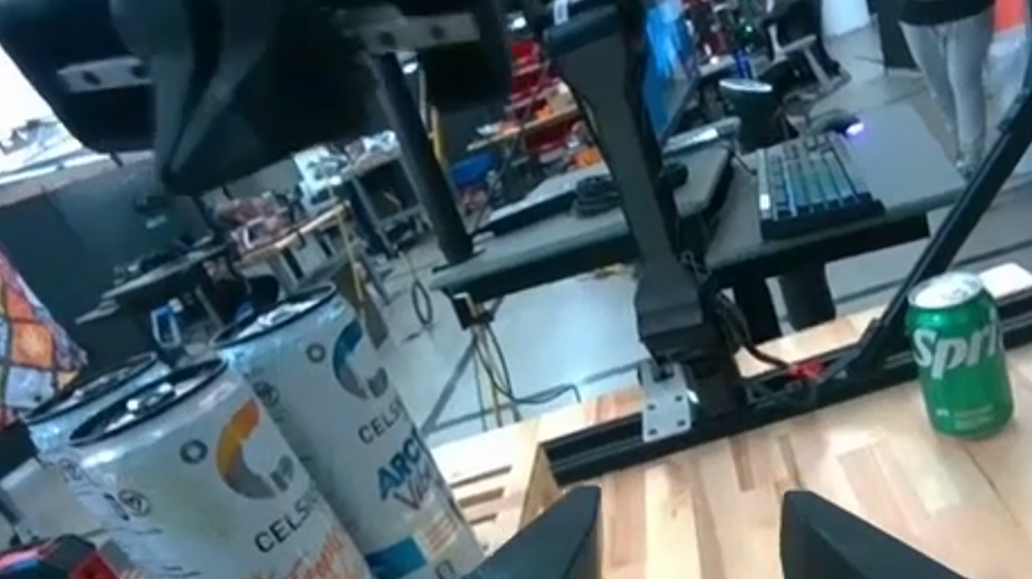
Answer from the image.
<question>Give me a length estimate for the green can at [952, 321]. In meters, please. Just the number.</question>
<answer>0.130</answer>
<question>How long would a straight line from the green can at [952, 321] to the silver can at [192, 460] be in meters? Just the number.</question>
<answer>0.499</answer>
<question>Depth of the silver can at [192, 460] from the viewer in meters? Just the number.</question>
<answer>0.233</answer>
